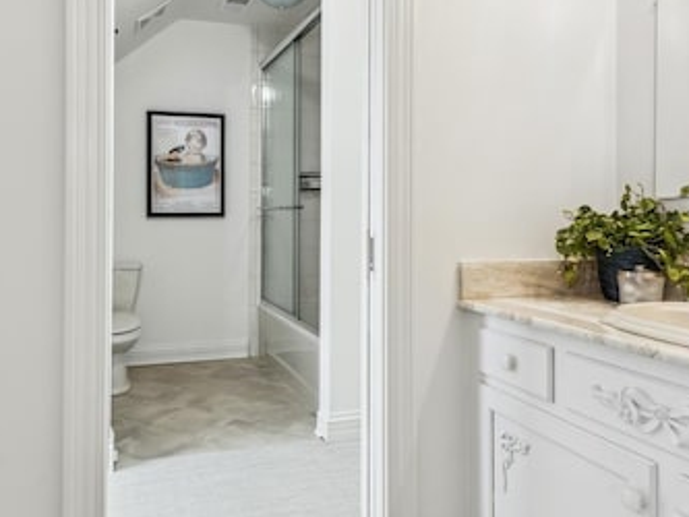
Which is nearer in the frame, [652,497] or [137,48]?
[652,497]

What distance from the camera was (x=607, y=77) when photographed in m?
1.88

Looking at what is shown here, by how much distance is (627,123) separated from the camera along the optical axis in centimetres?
186

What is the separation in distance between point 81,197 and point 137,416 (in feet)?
6.77

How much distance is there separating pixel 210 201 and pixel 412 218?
2921 mm

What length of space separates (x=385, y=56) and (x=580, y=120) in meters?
0.68

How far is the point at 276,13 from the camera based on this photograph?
4.06 m

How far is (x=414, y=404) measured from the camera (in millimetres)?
1654

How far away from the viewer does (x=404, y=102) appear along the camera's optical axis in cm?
160

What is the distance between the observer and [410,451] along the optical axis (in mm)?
1653

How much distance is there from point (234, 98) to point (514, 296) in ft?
10.4

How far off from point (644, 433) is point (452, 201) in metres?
0.75

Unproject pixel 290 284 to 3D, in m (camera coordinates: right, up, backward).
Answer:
(-0.37, -0.16, -3.83)

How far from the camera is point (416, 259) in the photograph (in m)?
1.64

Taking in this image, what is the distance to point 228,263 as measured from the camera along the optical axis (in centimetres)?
438

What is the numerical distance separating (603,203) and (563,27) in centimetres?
55

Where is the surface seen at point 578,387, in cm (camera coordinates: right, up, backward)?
(50, -28, -134)

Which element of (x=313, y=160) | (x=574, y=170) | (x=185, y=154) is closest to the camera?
(x=574, y=170)

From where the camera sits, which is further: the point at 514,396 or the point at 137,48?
the point at 137,48

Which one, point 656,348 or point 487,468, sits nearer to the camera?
point 656,348

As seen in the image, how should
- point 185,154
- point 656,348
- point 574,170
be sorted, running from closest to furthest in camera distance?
point 656,348, point 574,170, point 185,154

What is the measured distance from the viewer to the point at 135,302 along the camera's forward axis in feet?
12.7

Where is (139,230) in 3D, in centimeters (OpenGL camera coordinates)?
(-149, 21, -411)
